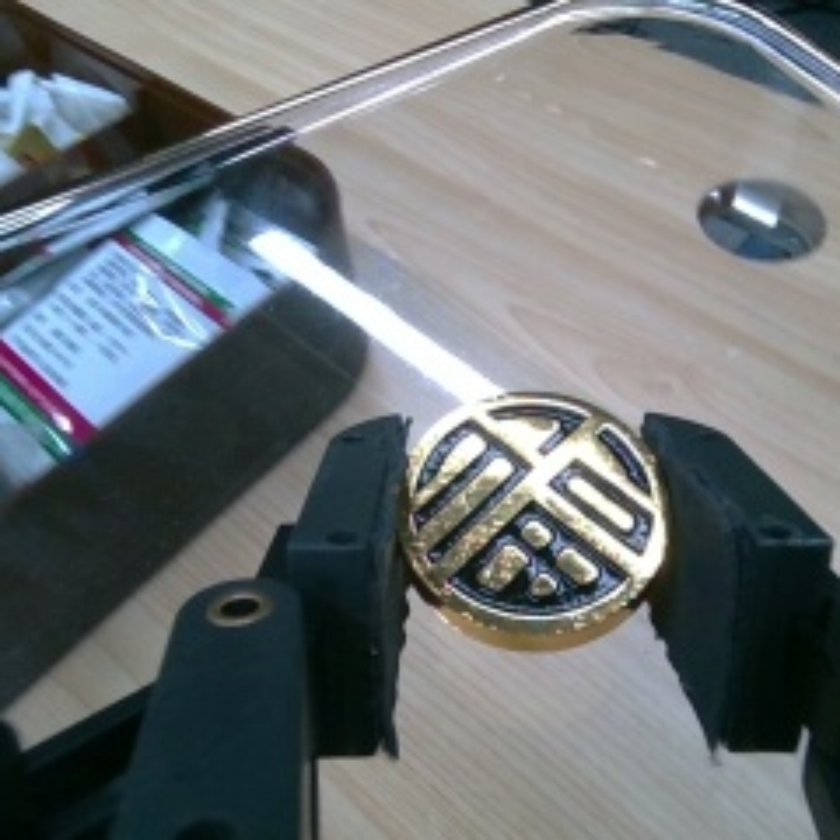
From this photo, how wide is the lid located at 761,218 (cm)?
5.0 centimeters

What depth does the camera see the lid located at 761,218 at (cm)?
30.6 centimeters

